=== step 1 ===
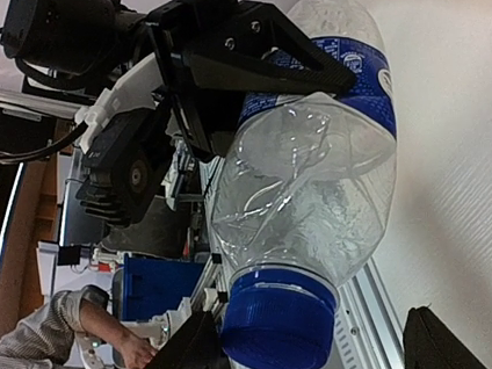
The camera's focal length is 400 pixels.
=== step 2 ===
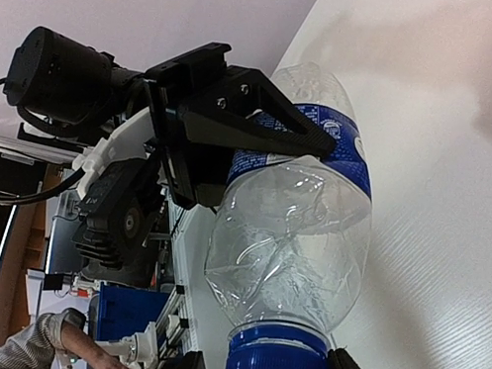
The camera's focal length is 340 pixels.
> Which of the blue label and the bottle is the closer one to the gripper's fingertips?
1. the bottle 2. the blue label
1. the bottle
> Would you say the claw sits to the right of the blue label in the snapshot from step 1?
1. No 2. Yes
1. No
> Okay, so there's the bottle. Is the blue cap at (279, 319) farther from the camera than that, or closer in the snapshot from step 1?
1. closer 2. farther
1. closer
